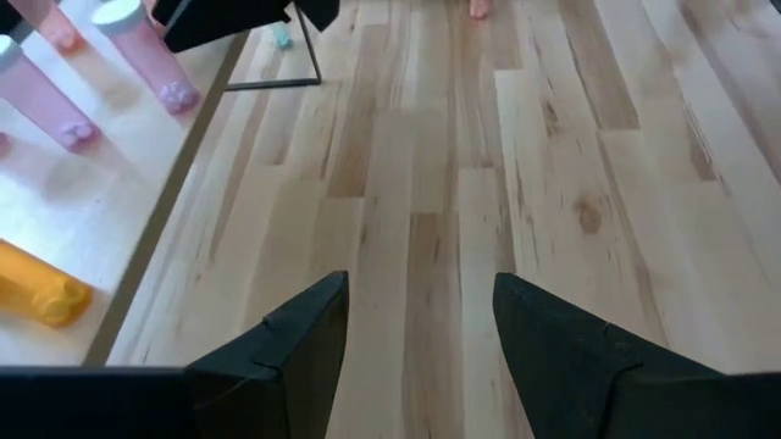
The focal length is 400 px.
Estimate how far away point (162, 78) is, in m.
0.24
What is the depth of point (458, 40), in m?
0.49
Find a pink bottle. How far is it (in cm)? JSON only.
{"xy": [120, 18], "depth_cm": 20.9}
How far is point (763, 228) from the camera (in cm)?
31.1
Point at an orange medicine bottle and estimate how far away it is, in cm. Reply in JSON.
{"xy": [44, 294], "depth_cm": 16.7}
